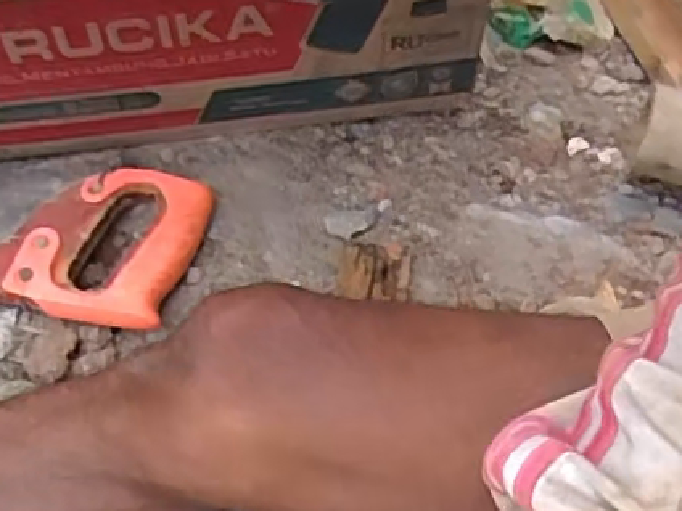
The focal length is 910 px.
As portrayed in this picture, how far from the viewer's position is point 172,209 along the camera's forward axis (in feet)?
2.00

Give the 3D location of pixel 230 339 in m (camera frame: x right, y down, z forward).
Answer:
(-0.053, 0.041, 0.440)

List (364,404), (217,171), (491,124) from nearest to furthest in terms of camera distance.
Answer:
1. (364,404)
2. (217,171)
3. (491,124)

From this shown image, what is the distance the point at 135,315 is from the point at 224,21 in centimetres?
19.8

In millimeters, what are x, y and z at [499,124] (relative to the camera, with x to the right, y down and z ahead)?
(128, -106, 737)

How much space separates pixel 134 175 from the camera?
618 millimetres

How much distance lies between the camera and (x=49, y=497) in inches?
18.23

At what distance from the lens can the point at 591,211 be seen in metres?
0.68

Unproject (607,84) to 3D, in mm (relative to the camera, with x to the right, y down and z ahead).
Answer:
(221, -143, 758)

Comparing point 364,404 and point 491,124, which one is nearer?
point 364,404

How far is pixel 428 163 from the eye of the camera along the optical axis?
70.5cm

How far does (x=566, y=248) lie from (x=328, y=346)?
11.09 inches

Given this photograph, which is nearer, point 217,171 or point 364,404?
point 364,404

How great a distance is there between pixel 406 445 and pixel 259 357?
8.0cm

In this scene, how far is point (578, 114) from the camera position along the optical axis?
732 millimetres

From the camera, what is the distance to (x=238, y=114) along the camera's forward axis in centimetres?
66.9

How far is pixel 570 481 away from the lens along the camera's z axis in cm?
34.5

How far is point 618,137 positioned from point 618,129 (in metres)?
0.01

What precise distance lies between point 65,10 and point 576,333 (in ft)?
1.16

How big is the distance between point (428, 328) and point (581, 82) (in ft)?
1.27

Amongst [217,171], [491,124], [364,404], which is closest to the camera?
[364,404]

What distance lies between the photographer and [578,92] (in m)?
0.75
